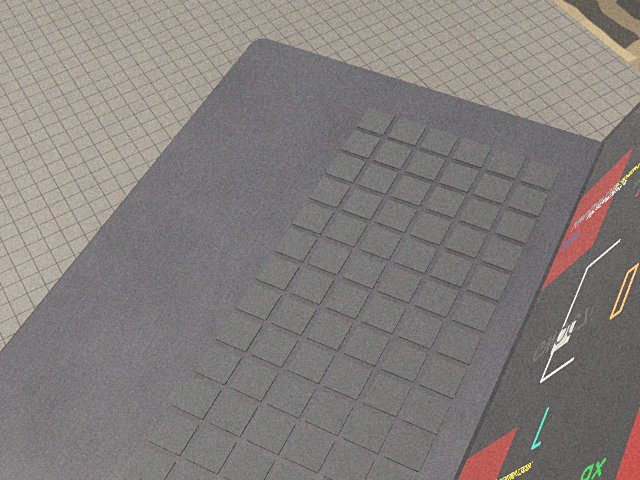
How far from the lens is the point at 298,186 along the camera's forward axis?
0.487m

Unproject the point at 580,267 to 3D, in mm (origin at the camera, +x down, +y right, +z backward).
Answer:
(12, 110, -388)

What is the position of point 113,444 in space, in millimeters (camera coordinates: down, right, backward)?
(89, -90, -401)

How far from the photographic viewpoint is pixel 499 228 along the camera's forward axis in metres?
0.463

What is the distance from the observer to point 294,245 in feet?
1.515

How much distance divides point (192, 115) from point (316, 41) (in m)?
0.101

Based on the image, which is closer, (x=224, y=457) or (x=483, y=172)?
(x=224, y=457)

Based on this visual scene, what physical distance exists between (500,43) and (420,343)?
230 millimetres

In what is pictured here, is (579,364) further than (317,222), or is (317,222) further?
(317,222)

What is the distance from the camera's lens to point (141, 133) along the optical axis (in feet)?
1.747

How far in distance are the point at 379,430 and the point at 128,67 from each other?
0.291m

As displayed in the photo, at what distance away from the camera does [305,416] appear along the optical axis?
405mm

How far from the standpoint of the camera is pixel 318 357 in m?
0.422

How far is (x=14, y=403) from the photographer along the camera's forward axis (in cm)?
41.5

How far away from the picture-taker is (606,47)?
0.560 metres

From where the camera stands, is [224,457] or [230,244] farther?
[230,244]

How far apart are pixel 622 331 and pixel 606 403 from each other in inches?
1.26

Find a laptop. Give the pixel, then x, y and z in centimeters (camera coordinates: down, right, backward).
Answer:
(344, 297), at (2.8, 1.2, -44.1)
